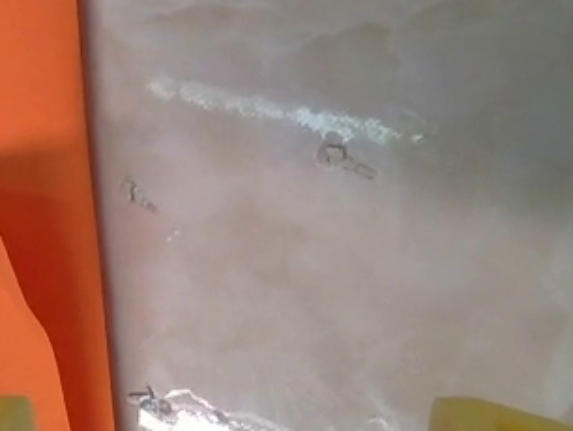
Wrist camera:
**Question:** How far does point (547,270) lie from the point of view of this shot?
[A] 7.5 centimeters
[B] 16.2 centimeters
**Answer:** [B] 16.2 centimeters

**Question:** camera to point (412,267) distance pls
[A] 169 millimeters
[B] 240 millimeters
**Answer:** [A] 169 millimeters

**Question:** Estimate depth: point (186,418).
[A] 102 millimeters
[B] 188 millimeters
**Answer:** [B] 188 millimeters

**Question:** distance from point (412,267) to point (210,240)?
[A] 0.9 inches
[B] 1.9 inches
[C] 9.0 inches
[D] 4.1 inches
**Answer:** [B] 1.9 inches

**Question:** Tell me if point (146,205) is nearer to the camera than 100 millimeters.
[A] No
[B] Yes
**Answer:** [A] No

